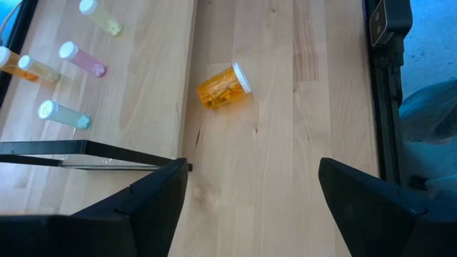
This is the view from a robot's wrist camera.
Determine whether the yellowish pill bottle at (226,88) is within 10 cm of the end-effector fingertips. No
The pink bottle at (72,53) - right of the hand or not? No
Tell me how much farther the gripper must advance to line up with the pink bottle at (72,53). I'd say 0.243 m.
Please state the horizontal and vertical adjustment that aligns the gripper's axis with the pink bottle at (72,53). It's 0.234 m to the left and 0.047 m up.
